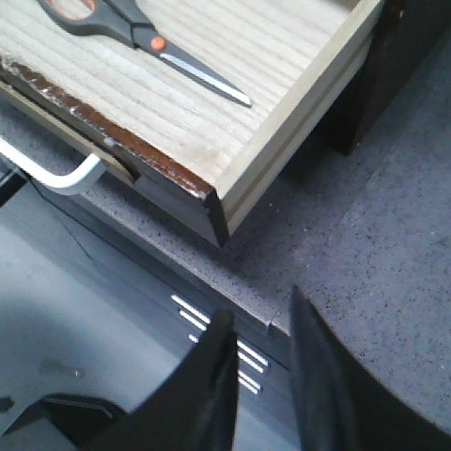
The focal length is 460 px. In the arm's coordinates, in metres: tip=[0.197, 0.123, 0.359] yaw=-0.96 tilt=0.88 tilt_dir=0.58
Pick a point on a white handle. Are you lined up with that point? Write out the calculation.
White handle: pixel (70, 183)
Spot straight below the gripper: (258, 431)
Error right in the picture ≈ -0.105 m
Error up in the picture ≈ 0.115 m
Picture right, in the arm's axes = (cos(yaw), sin(yaw)) = (cos(-0.96), sin(-0.96)) = (0.574, -0.819)
Picture up, in the arm's axes = (-sin(yaw), cos(yaw)) = (0.819, 0.574)
Move = error right * picture right + error up * picture up = -0.105 * (0.574, -0.819) + 0.115 * (0.819, 0.574) = (0.034, 0.152) m
New position = tip + move = (0.197, 0.123) + (0.034, 0.152) = (0.231, 0.275) m
Length of the move = sqrt(0.034^2 + 0.152^2) = 0.156 m
Lined up (within 0.02 m)? 0.156 >= 0.02, so no
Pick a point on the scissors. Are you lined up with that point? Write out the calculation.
Scissors: pixel (119, 19)
Spot straight below the gripper: (258, 431)
Error right in the picture ≈ -0.098 m
Error up in the picture ≈ 0.256 m
Picture right, in the arm's axes = (cos(yaw), sin(yaw)) = (cos(-0.96), sin(-0.96)) = (0.574, -0.819)
Picture up, in the arm's axes = (-sin(yaw), cos(yaw)) = (0.819, 0.574)
Move = error right * picture right + error up * picture up = -0.098 * (0.574, -0.819) + 0.256 * (0.819, 0.574) = (0.153, 0.227) m
New position = tip + move = (0.197, 0.123) + (0.153, 0.227) = (0.350, 0.350) m
Length of the move = sqrt(0.153^2 + 0.227^2) = 0.274 m
Lined up (within 0.02 m)? 0.274 >= 0.02, so no
